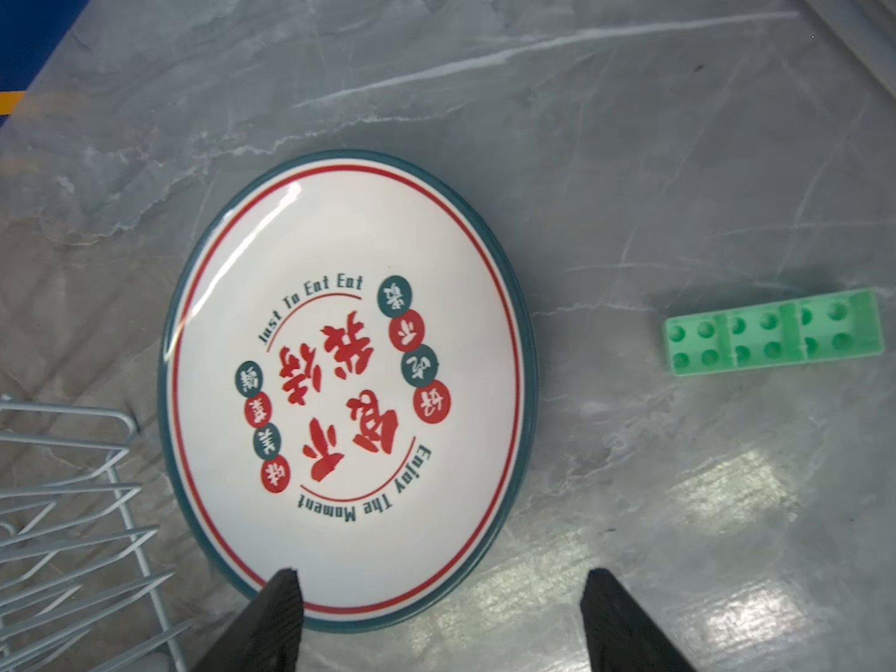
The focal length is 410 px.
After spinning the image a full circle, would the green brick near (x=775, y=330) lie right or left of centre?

right

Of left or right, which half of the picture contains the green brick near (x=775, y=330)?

right

